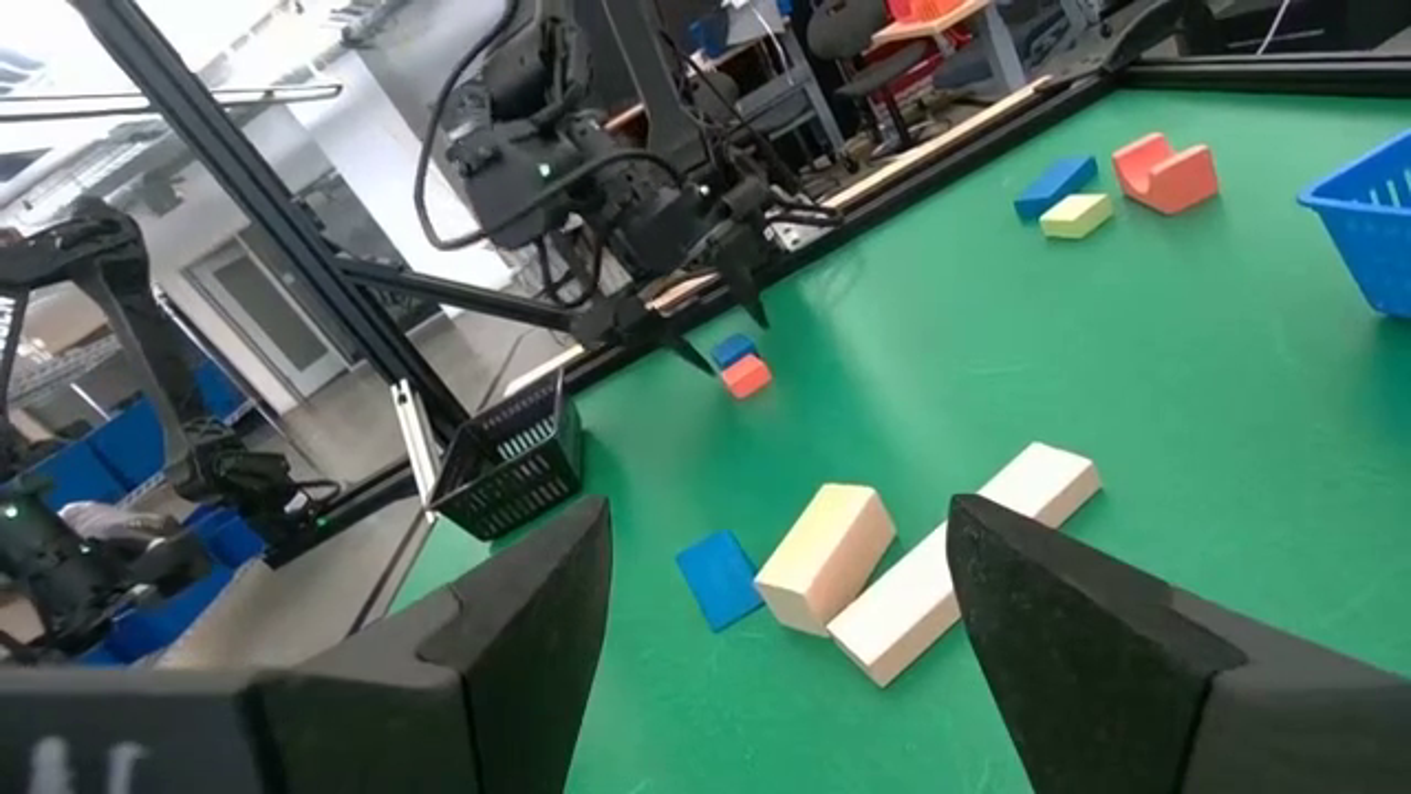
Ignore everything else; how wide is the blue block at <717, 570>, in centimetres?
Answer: 3 centimetres
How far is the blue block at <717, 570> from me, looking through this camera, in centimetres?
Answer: 34 centimetres
